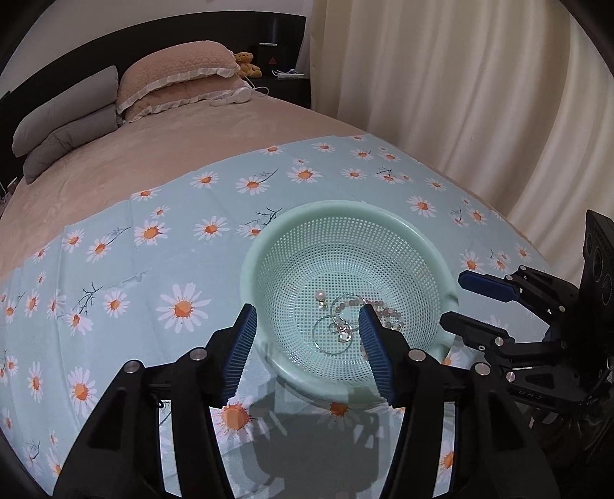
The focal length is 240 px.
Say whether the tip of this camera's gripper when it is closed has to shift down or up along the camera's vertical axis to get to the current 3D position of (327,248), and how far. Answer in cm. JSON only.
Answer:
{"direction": "up", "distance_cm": 3.6}

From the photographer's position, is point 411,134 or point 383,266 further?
point 411,134

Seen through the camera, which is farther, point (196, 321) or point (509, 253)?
point (509, 253)

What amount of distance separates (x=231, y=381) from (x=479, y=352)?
0.31 meters

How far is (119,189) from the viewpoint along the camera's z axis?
0.39m

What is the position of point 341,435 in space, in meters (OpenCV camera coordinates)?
(0.034, 0.179, 0.174)

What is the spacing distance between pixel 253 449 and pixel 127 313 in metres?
0.21

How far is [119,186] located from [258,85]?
3.754 ft

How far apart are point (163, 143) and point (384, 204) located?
0.62m

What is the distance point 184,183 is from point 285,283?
303mm

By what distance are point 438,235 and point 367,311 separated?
0.32 meters

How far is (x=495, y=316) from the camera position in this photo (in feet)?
0.85

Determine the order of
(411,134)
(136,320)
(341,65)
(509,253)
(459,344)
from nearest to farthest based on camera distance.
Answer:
(136,320) < (459,344) < (509,253) < (411,134) < (341,65)

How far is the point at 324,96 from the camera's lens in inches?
51.51

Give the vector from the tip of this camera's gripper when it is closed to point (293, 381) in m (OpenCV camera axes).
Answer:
(-0.008, 0.057, 0.016)

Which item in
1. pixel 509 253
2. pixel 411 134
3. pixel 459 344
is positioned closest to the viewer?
pixel 459 344

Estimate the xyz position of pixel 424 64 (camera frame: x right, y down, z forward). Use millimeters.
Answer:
(544, -851, 730)

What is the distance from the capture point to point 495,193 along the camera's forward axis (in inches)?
30.07

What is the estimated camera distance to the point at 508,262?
351 millimetres

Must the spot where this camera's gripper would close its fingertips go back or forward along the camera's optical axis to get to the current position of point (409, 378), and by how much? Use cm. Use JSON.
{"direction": "back", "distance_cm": 6.3}

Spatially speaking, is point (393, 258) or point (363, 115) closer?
point (393, 258)

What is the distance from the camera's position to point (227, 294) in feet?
0.86

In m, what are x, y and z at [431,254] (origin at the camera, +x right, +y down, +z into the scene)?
(0.136, 0.005, 0.232)

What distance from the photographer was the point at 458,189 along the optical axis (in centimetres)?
52.9

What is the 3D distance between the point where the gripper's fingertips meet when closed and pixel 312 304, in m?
0.14

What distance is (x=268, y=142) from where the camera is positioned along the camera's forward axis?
1.805ft

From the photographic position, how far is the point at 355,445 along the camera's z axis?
16.6cm
